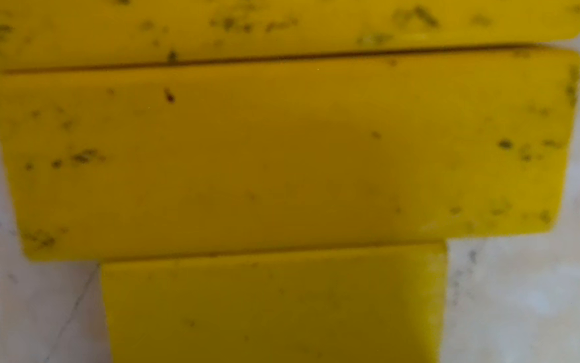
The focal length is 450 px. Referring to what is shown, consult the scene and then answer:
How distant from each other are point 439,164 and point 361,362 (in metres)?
0.04

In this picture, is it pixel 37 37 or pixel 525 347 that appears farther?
pixel 525 347

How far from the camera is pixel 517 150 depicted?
0.246 feet

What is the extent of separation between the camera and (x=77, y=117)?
64 millimetres

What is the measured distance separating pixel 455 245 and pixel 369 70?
0.05m

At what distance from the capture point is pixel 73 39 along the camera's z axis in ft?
0.20

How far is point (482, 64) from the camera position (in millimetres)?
70

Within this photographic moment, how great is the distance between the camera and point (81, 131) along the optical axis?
64mm

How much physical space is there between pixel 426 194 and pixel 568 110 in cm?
2.4

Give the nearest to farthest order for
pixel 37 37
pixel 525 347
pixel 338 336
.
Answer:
pixel 37 37 < pixel 338 336 < pixel 525 347

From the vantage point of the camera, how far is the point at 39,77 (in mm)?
62

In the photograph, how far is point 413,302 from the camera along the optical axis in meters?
0.08

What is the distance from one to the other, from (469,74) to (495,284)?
0.05 meters

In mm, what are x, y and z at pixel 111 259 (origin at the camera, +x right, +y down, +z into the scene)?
(-30, 12, 72)

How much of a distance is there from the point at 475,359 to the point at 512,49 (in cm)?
6.7

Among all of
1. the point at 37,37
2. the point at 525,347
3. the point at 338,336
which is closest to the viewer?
the point at 37,37

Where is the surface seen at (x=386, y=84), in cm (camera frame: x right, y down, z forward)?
(1.4, -1.4, 6.9)

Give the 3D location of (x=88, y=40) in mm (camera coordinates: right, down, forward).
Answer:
(-29, -19, 61)

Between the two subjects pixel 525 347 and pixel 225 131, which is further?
pixel 525 347

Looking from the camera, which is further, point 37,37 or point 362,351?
point 362,351

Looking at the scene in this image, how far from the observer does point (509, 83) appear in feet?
0.23

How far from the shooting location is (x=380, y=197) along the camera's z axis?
0.07 meters

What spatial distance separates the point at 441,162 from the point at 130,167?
4.9 centimetres
